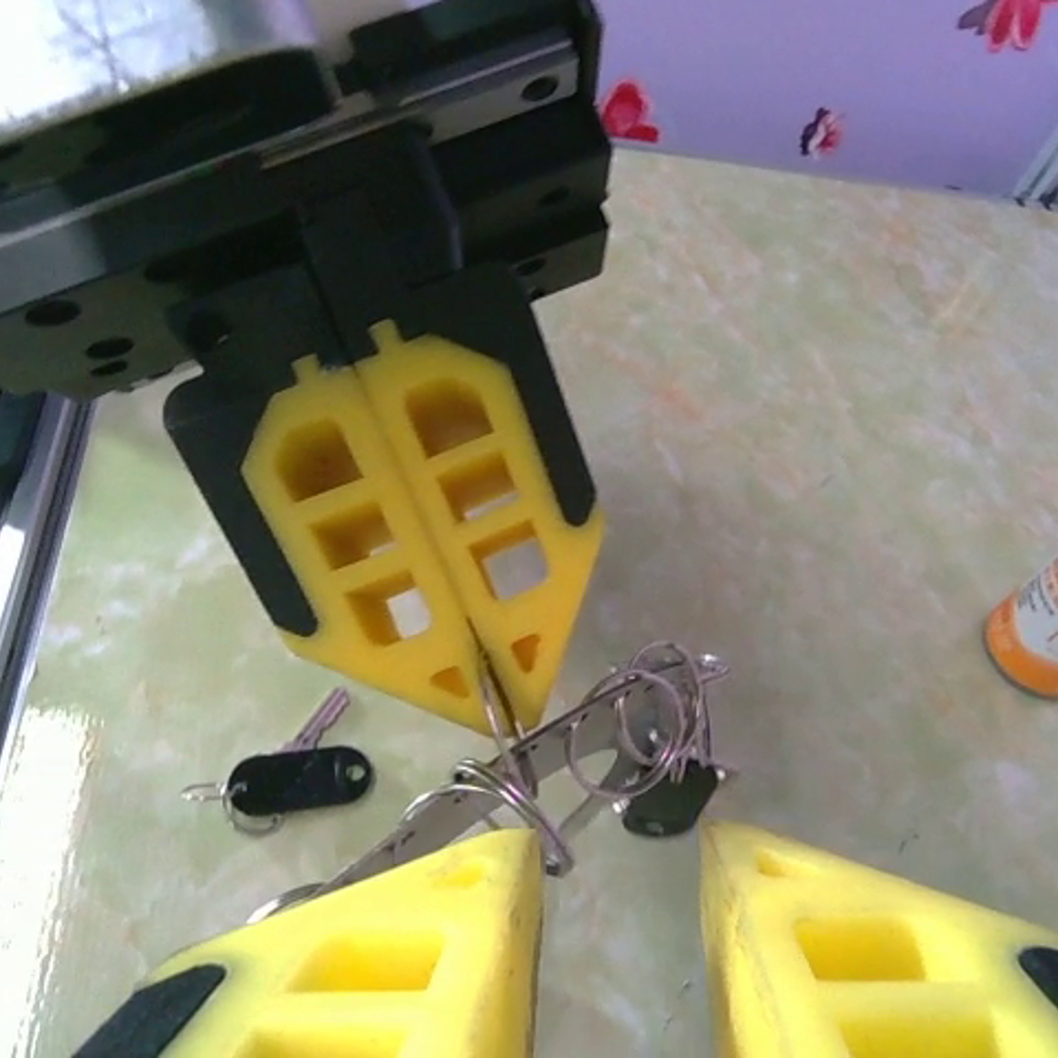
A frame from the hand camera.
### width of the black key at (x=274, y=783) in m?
0.020

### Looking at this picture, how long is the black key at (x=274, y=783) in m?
0.049

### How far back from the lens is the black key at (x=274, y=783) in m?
0.298

